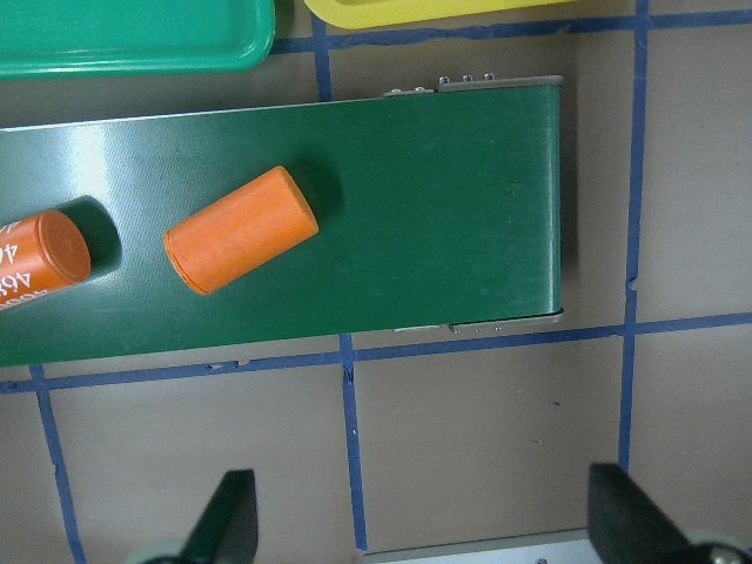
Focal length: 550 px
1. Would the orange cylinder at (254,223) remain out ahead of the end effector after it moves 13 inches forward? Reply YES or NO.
NO
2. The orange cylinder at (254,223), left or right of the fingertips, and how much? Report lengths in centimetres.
left: 8.6 centimetres
